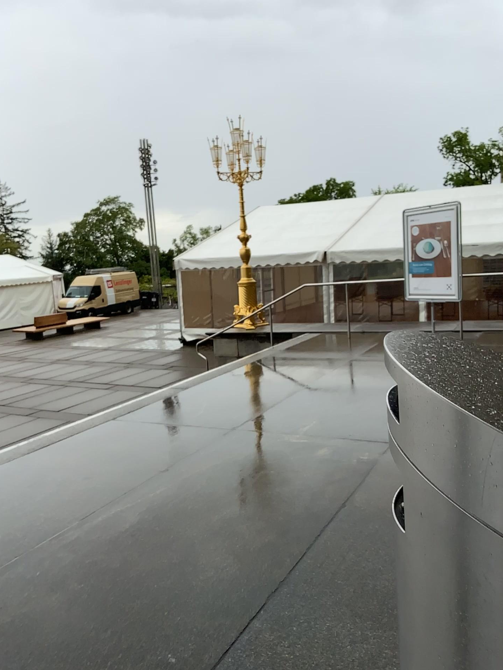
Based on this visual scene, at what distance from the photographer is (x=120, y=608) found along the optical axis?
95.0 inches

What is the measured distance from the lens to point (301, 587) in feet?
8.07

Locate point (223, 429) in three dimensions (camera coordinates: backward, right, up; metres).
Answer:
(-4.72, -0.24, -0.79)

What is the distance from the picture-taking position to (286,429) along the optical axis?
4.60 m

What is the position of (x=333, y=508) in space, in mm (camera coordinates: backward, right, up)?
(-3187, 463, -980)

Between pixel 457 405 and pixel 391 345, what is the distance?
24 cm

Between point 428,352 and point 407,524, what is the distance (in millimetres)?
298

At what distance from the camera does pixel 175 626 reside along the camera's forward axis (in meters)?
2.26

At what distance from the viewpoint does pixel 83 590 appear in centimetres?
257

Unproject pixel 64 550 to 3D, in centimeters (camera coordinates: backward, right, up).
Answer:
(-293, -97, -112)

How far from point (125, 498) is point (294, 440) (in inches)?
55.0

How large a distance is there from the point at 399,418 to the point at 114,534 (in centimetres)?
256

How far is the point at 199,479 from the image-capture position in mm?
3726

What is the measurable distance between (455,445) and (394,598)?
1826 mm

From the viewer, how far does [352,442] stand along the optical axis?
14.0 ft

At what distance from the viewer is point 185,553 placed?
9.26 ft

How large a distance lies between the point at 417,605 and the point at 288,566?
1.89m

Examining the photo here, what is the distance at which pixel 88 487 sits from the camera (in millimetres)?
3708
